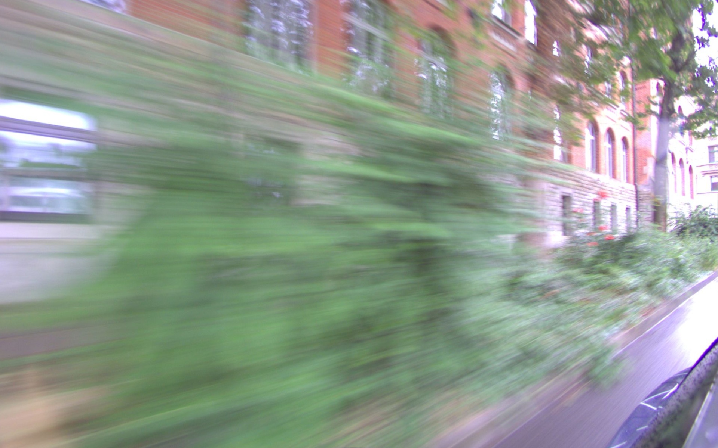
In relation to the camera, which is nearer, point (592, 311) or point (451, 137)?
point (451, 137)

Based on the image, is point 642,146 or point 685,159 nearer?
point 642,146

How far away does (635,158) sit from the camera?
24.0 meters

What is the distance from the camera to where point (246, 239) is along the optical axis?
6.38 ft

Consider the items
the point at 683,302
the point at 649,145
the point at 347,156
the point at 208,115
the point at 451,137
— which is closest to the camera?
the point at 208,115

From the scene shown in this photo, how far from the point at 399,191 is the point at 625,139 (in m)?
27.4

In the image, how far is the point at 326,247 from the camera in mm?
1904

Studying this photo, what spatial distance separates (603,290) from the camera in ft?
20.4

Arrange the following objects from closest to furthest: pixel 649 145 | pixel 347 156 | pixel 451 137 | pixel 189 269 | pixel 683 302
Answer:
pixel 189 269
pixel 347 156
pixel 451 137
pixel 683 302
pixel 649 145

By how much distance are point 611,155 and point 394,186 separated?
80.2 ft

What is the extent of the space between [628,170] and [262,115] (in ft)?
95.4

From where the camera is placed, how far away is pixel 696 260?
9.12 metres

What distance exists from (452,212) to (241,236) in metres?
1.67

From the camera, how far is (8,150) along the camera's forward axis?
4.26ft

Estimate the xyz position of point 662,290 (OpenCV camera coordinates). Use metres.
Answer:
(5.65, 1.26, 6.81)

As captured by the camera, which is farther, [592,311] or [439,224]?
[592,311]

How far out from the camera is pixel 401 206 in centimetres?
286

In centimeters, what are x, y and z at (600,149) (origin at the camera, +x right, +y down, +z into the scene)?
(1360, -374, 2047)

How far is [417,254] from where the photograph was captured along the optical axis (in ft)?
8.74

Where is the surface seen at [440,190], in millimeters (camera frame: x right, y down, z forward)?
(686, -223, 2960)

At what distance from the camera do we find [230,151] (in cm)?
200

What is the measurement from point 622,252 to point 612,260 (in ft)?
0.76

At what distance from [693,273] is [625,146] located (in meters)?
18.5
